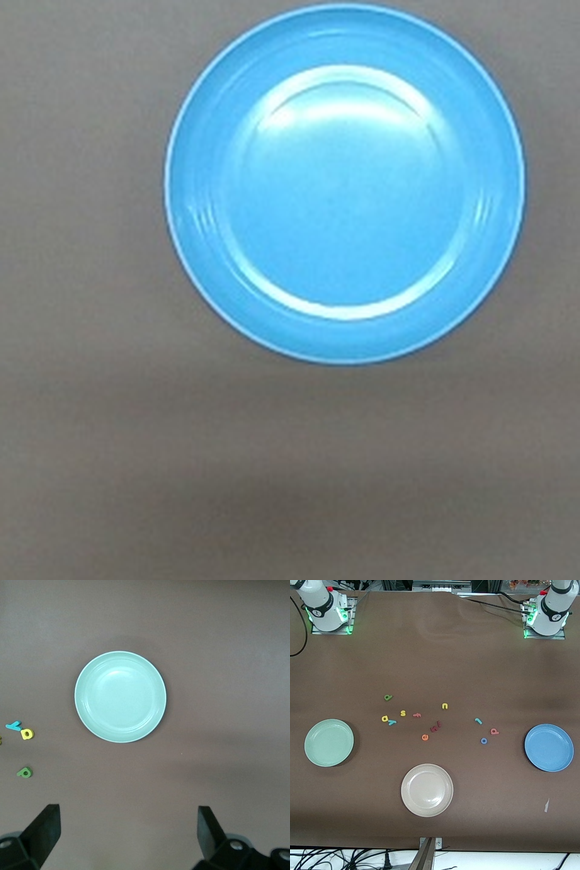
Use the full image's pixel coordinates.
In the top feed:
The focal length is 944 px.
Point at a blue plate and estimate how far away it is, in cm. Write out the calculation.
Location: (345, 183)
Edge pixels: (163, 184), (525, 184)
Apparent size = 525 - 163 = 362 px
True size: about 19.8 cm
Depth = focal length * true size / apparent size = 944 * 19.8 / 362 = 51.6 cm
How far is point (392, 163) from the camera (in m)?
0.53
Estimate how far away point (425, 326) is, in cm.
53.4
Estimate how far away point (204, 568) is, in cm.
57.0
